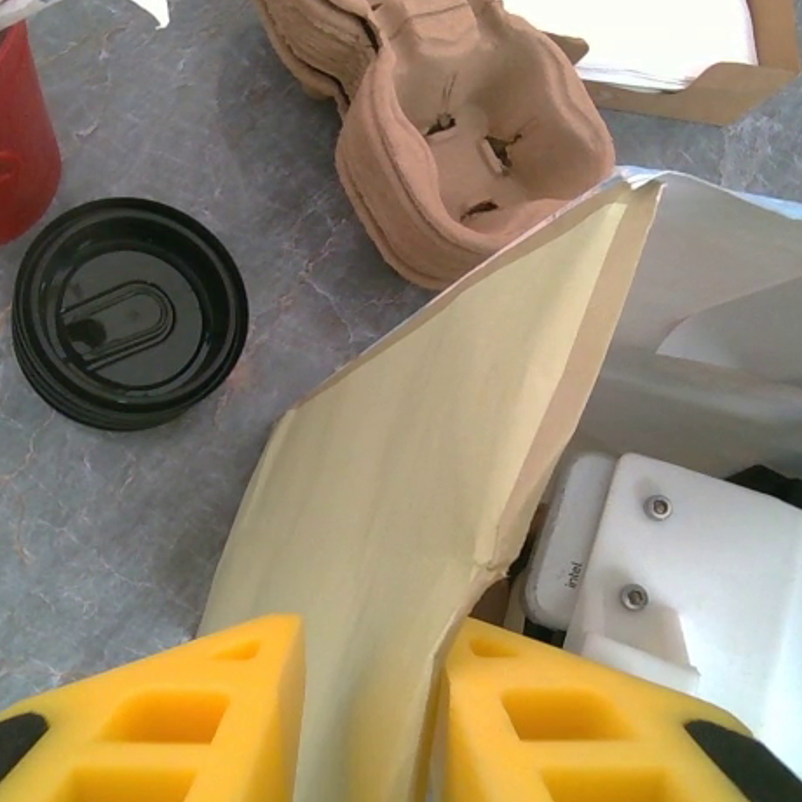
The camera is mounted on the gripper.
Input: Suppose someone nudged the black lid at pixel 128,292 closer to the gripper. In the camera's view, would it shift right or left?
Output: Right
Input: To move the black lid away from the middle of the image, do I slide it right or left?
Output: Left
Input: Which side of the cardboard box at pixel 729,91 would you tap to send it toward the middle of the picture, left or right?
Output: Right
